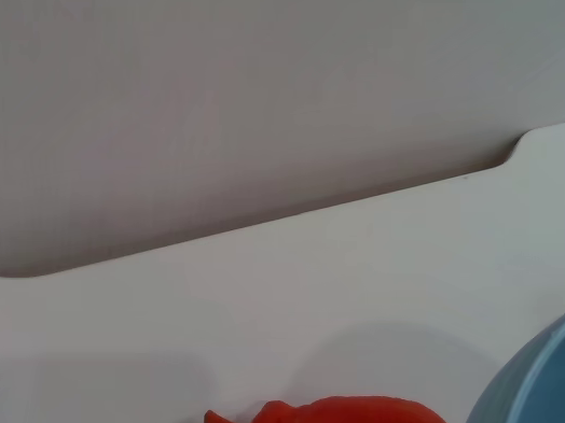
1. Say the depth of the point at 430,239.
roughly 384 mm
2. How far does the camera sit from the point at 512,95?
roughly 424 mm
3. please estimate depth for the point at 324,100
roughly 341 mm
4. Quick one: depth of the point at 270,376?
roughly 304 mm
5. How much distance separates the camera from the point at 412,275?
roughly 363 mm
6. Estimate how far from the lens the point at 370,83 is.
roughly 347 mm
